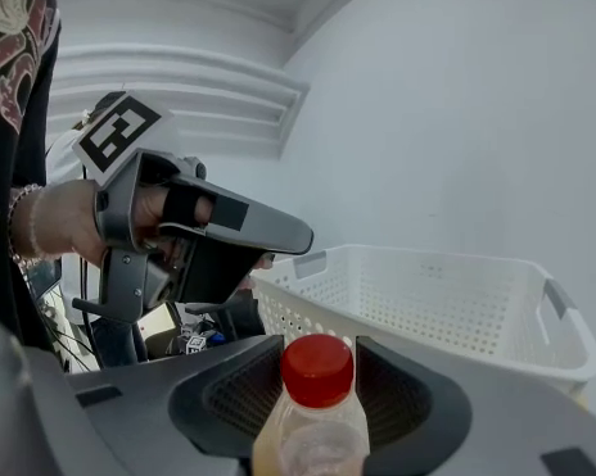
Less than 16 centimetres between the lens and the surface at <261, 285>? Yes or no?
no
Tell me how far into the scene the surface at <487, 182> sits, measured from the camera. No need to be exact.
around 48 centimetres
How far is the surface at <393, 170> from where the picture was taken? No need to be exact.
around 79 centimetres
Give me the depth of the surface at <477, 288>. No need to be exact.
around 22 centimetres
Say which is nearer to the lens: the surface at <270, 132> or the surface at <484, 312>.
the surface at <484, 312>
